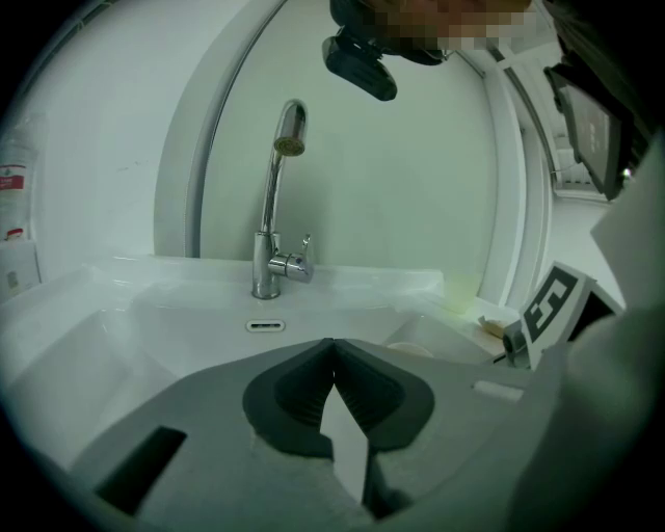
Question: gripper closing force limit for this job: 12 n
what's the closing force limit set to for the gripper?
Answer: the gripper's closing force limit is 12 n.

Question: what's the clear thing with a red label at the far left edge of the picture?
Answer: a plastic bottle

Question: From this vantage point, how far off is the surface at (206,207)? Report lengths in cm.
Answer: around 34.0 centimeters

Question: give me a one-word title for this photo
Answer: washbasin

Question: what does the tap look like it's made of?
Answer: it looks like shiny chrome-plated metal.

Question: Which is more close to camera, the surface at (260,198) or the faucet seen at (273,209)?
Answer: the faucet seen at (273,209)

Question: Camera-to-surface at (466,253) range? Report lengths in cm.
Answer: around 70.5 centimeters

